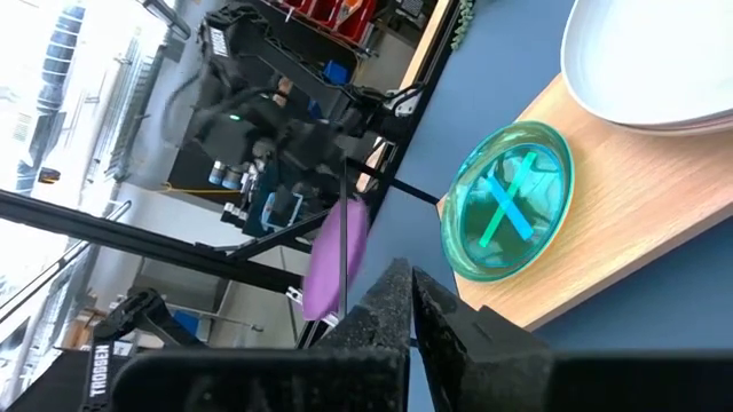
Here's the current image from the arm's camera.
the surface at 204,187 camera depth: 165.5 in
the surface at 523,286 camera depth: 12.0 in
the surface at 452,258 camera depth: 14.9 in
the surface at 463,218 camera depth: 15.3 in
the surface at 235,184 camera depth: 104.4 in
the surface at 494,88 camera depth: 20.1 in
